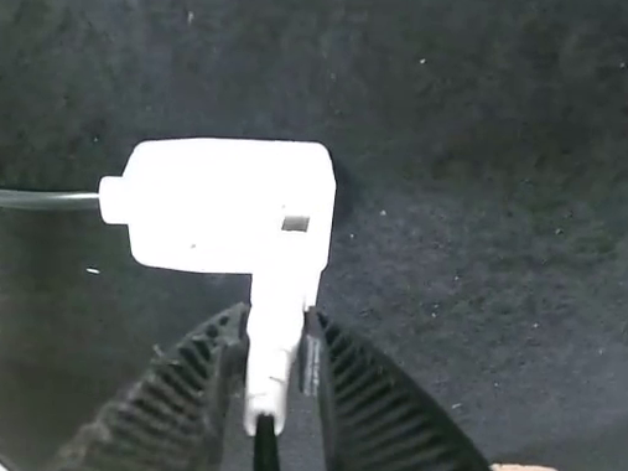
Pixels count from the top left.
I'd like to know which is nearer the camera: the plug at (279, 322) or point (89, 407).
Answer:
the plug at (279, 322)
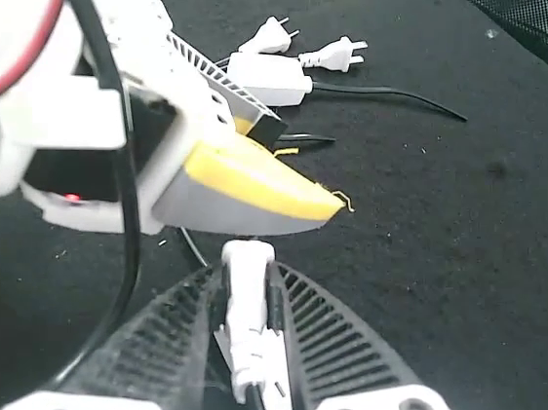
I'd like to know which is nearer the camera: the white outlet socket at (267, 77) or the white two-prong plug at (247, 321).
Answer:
the white two-prong plug
